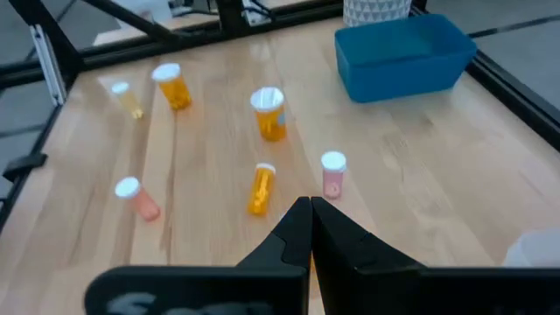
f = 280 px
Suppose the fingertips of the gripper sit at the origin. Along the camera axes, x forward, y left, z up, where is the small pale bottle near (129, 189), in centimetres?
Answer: (20.3, 17.9, -1.5)
